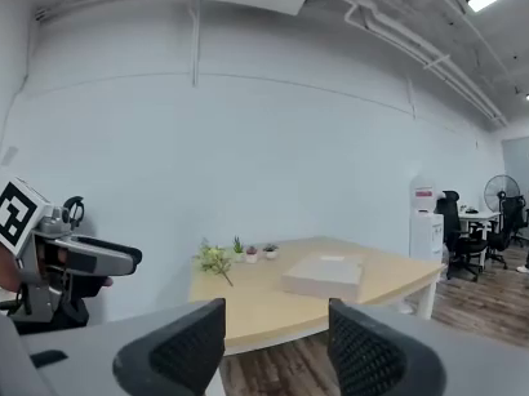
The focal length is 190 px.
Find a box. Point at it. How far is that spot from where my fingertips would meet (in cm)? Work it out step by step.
Where the fingertips would meet: pixel (265, 294), depth ≈ 10.7 cm
Box: pixel (319, 275), depth ≈ 57.5 cm
Ahead = object depth - fingertip depth = 57.5 - 10.7 = 46.8 cm
Right of the fingertips ≈ 13.6 cm
Down from the fingertips ≈ 17.1 cm
Distance = √(ahead² + right² + down²) = √(46.8² + 13.6² + 17.1²) = 51.6 cm
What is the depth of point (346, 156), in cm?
171.9
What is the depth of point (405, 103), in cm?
206.9
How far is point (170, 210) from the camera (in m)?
1.253
